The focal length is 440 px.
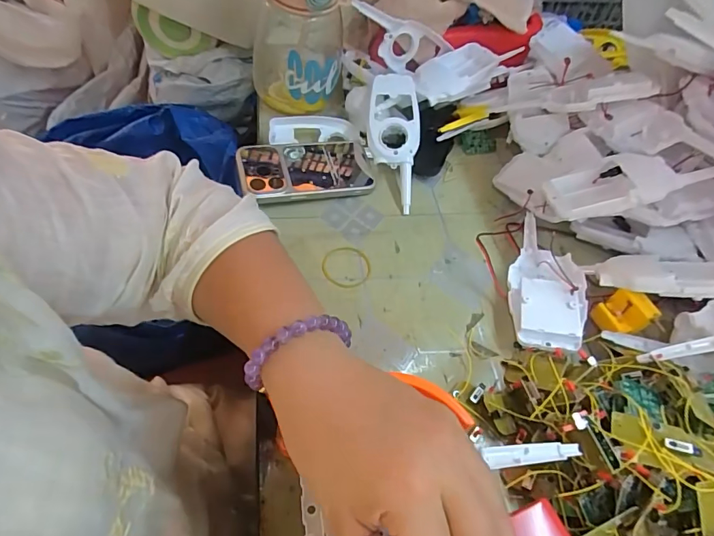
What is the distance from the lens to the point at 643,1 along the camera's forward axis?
466 millimetres

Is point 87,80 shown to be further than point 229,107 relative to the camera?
Yes

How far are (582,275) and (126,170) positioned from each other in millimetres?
399

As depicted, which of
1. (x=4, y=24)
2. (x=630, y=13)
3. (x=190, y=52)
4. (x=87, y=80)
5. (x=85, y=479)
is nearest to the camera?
(x=85, y=479)

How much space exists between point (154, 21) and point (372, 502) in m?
0.752

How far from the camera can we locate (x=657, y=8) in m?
0.475

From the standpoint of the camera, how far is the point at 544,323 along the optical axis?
0.383m

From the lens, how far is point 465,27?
0.559 meters

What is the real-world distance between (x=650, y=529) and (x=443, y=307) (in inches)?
8.34

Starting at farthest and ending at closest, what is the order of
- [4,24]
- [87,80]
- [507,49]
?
[87,80], [4,24], [507,49]

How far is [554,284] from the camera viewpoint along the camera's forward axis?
0.408 meters

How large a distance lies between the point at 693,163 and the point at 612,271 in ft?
0.503

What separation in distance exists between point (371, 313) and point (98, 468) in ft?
0.812

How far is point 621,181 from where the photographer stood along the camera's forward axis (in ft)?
1.428

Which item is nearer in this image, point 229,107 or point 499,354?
point 499,354

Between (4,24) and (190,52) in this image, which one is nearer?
(190,52)

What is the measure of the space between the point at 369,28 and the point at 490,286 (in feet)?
1.422

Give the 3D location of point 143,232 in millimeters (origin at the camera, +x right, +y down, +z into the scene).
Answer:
(-133, -22, 266)

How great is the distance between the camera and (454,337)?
15.90 inches

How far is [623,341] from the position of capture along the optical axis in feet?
1.279

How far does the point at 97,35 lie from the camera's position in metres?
0.931

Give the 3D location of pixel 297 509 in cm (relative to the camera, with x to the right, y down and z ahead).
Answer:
(-4.2, 16.6, 30.2)

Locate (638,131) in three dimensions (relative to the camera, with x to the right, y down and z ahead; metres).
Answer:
(0.289, -0.141, 0.477)
